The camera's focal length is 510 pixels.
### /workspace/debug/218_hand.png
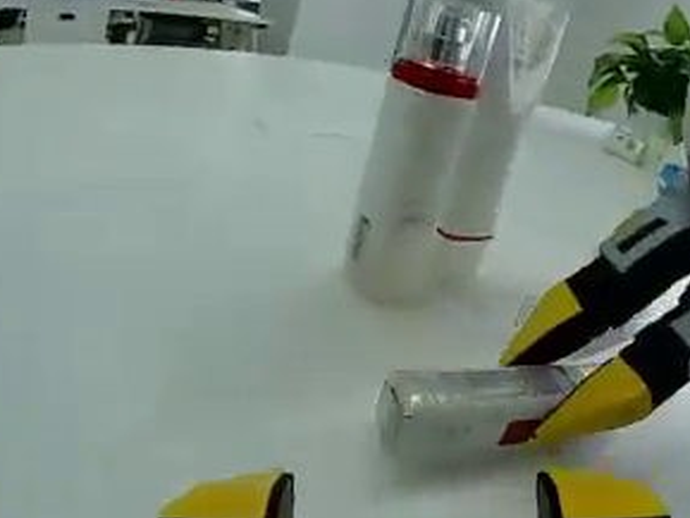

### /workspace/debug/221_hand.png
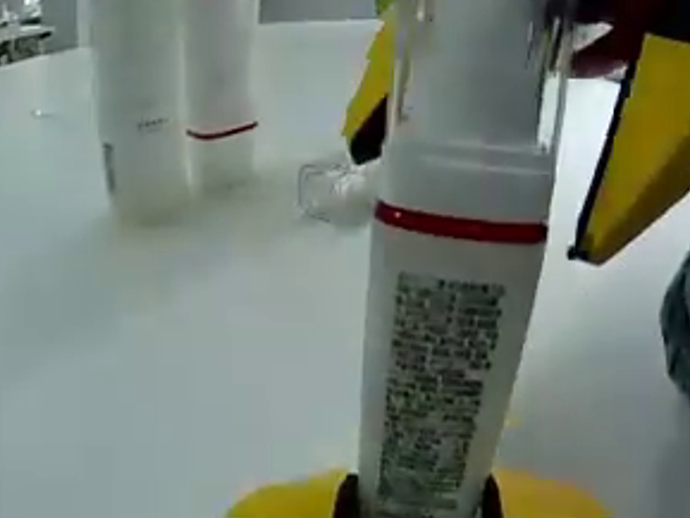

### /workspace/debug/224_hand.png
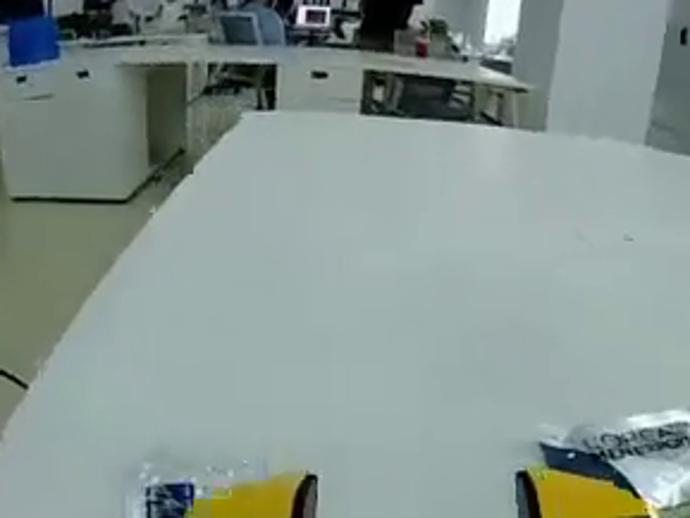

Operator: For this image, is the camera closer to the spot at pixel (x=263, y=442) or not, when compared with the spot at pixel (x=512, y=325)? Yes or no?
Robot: Yes
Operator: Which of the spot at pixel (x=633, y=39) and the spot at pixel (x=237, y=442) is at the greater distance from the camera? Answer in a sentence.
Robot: Between the spot at pixel (x=633, y=39) and the spot at pixel (x=237, y=442), the one lying at greater depth is the spot at pixel (x=633, y=39).
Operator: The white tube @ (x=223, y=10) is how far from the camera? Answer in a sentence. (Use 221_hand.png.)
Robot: The camera sees the white tube @ (x=223, y=10) at a depth of 23.3 cm.
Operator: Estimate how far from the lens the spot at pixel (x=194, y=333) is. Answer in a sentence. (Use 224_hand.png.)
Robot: Along the camera's viewing axis, the spot at pixel (x=194, y=333) is 29.7 cm out.
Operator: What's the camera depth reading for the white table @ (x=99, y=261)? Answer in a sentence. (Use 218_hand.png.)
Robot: The image puts the white table @ (x=99, y=261) at a depth of 25.6 cm.
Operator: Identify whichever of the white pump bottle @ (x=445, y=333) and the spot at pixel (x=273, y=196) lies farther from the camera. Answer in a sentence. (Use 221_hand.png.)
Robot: Comparing how far the white pump bottle @ (x=445, y=333) and the spot at pixel (x=273, y=196) are from the camera, the farther is the spot at pixel (x=273, y=196).
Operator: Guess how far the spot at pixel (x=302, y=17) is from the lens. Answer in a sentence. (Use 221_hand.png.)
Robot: The distance between the camera and the spot at pixel (x=302, y=17) comes out to 265.6 cm.
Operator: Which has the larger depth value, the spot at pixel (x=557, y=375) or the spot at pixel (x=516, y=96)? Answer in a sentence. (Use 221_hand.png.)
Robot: Given the spot at pixel (x=557, y=375) and the spot at pixel (x=516, y=96), the farther one from the lens is the spot at pixel (x=557, y=375).
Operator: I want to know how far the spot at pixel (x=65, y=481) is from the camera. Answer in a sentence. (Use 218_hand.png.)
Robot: The depth of the spot at pixel (x=65, y=481) is 14.1 cm.
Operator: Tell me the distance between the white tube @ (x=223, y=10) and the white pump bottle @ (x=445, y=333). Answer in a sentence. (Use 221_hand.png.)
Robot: The straight-line distance between the white tube @ (x=223, y=10) and the white pump bottle @ (x=445, y=333) is 22.2 cm.
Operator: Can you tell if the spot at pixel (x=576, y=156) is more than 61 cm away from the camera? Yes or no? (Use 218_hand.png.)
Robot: Yes
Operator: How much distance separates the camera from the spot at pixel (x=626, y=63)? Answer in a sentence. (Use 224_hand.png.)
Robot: Looking through the camera, the spot at pixel (x=626, y=63) is about 223.7 cm away.
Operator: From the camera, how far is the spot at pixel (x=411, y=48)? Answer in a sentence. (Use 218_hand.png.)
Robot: The spot at pixel (x=411, y=48) lies at roughly 23.4 cm from the camera.
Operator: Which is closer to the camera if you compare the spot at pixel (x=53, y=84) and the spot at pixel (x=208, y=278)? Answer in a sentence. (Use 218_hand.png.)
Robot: Comparing how far the spot at pixel (x=53, y=84) and the spot at pixel (x=208, y=278) are from the camera, the nearer is the spot at pixel (x=208, y=278).
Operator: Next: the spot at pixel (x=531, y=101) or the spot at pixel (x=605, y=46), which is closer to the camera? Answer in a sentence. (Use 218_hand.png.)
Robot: Weighing the spot at pixel (x=531, y=101) against the spot at pixel (x=605, y=46) for camera distance, the nearer is the spot at pixel (x=531, y=101).
